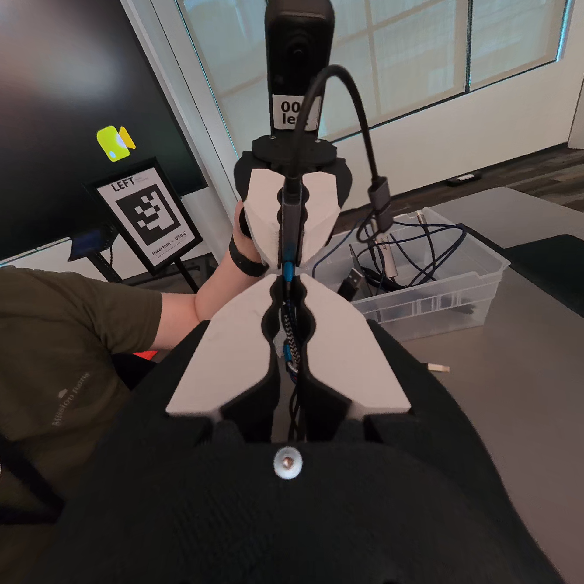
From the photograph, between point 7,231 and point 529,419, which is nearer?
point 529,419

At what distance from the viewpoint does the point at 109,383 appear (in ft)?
1.20

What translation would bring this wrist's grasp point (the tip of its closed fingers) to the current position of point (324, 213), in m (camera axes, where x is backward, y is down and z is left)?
(-0.016, -0.045, -0.023)

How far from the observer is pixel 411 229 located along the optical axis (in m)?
0.45

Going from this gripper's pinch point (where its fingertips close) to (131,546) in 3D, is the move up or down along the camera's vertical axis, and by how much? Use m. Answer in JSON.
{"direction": "down", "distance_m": 0.049}

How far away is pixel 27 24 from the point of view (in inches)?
38.85

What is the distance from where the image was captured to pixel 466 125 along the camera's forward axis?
236.9cm

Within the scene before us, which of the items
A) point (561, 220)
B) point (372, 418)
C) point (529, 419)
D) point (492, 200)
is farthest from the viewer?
point (492, 200)

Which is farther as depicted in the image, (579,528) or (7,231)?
(7,231)

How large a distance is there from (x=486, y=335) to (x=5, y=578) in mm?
568

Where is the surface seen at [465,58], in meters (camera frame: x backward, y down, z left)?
(-2.160, -2.060, -1.532)

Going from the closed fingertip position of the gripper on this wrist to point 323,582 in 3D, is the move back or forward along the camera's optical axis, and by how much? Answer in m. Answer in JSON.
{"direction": "back", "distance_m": 0.108}

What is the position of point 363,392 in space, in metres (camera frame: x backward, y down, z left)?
(-0.068, 0.028, -0.020)

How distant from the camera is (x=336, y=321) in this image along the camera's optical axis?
94 mm

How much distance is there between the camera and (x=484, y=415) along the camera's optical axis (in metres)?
0.25

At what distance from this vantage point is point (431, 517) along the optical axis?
0.140 ft

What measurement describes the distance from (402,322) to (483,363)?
9.8cm

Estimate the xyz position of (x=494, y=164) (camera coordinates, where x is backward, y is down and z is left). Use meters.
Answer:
(-2.541, -1.320, -2.096)

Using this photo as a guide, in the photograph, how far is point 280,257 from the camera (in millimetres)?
144

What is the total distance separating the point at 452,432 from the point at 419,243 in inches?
18.10

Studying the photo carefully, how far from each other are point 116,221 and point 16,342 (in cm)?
54.7

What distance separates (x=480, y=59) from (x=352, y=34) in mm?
1158

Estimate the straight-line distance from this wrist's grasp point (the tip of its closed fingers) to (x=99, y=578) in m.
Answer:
0.12

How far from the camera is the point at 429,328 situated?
33.4 cm

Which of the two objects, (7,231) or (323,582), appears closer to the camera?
(323,582)

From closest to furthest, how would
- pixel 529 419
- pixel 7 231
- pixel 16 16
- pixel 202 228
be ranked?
1. pixel 529 419
2. pixel 16 16
3. pixel 7 231
4. pixel 202 228

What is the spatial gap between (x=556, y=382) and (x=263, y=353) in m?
0.34
